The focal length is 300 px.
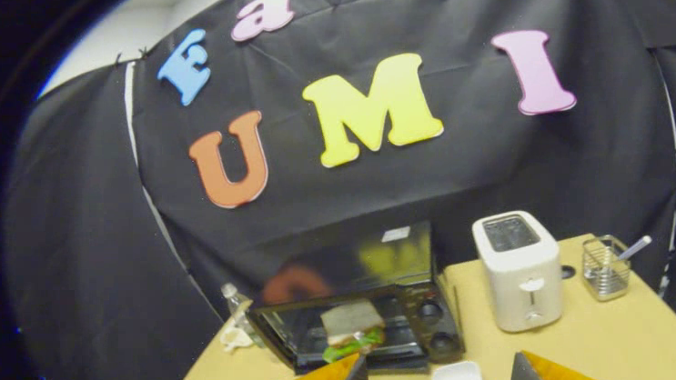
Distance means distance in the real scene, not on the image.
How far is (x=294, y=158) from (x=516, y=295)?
0.745 m

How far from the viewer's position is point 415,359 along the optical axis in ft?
1.299

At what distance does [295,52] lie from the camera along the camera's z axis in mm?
834

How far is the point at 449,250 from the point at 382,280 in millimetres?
468

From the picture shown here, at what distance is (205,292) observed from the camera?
1.146 m

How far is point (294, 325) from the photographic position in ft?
1.607

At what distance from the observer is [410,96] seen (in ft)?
2.518

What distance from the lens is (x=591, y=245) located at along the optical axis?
423 mm

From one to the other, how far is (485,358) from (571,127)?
0.720 m

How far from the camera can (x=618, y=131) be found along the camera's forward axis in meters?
0.539

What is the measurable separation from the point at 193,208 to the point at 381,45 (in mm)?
929

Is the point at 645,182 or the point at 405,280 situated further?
the point at 645,182

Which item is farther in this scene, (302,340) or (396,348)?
(302,340)

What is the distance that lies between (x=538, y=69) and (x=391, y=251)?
69.4 centimetres

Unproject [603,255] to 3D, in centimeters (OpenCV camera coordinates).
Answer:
(51.3, 12.3, 37.9)

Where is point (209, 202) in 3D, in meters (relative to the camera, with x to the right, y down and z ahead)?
(-0.500, 0.026, 1.044)

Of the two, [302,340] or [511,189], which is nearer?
[302,340]

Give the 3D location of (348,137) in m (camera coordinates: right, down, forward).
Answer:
(0.025, -0.173, 0.844)

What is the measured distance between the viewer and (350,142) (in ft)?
2.761

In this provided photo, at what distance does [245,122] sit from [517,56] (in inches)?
33.90

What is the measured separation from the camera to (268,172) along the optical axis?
945mm
